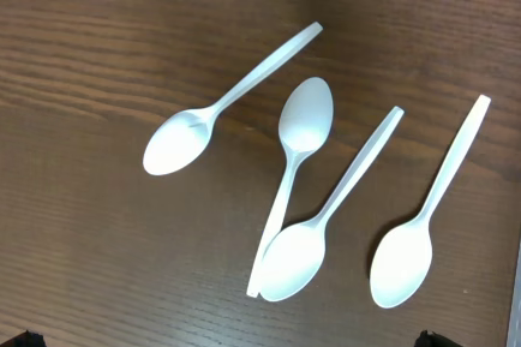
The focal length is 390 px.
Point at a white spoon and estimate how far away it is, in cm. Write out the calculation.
Position in the image: (293, 257)
Opposite edges: (265, 299), (393, 108)
Apparent span = sqrt((393 - 265)^2 + (299 - 108)^2) = 230 px
Physical span ≈ 16.8 cm
Depth = focal length * physical span / apparent span = 390 * 16.8 / 230 = 28.5 cm
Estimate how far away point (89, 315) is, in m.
0.30
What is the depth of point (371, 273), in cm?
27.4
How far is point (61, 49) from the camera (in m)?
0.31
